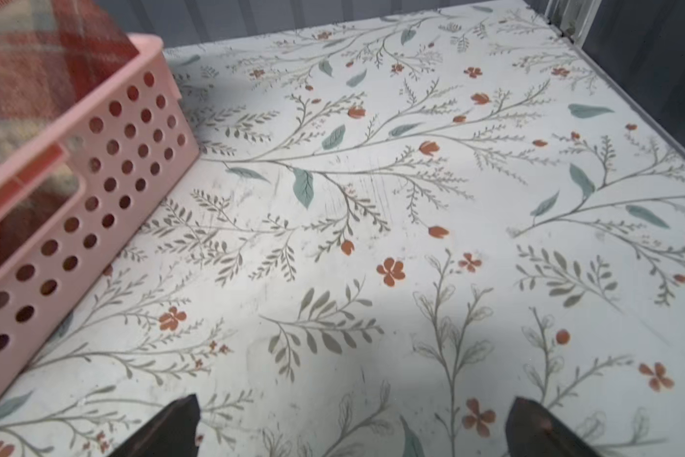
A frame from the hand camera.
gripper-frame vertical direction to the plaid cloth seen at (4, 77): up
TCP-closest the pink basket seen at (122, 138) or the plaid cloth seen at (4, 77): the pink basket
